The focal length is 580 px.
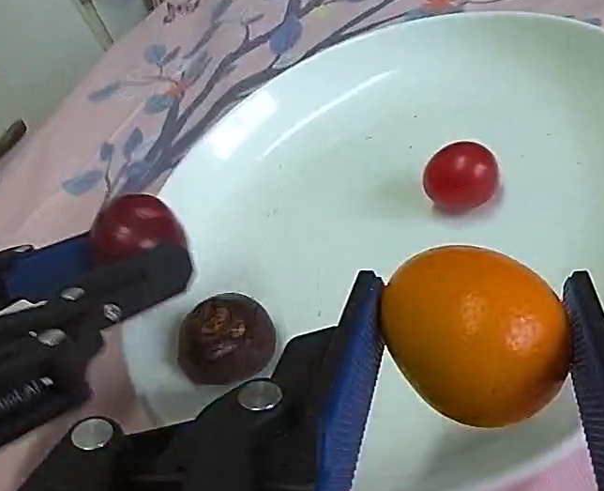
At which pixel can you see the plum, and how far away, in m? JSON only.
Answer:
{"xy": [136, 227], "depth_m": 0.205}

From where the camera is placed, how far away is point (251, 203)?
0.305 metres

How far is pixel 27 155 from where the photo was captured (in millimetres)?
507

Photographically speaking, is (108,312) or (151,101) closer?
(108,312)

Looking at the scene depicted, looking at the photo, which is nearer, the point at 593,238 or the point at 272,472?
the point at 272,472

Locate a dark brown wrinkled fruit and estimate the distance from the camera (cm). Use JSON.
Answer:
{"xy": [225, 336], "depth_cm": 22.1}

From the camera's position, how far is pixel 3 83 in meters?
1.233

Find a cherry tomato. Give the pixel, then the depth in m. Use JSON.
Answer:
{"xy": [461, 174], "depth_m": 0.223}

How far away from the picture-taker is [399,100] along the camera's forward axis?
0.982 ft

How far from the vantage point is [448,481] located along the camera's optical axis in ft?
0.486

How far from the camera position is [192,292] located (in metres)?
0.276

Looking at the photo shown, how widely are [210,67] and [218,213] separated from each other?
0.653ft

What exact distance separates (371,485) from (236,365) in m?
0.073

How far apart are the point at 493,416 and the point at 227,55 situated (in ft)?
1.308

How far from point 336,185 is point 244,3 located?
0.306 metres

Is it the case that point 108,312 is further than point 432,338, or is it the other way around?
point 108,312

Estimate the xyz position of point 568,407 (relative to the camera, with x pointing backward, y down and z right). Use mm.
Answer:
(-144, 48, 70)

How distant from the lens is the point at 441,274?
0.108 m

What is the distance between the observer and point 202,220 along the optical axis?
299mm

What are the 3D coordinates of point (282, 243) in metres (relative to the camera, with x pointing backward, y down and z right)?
(-0.278, -0.001, -0.009)

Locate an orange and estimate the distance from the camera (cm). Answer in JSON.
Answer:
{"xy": [479, 336], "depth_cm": 10.0}
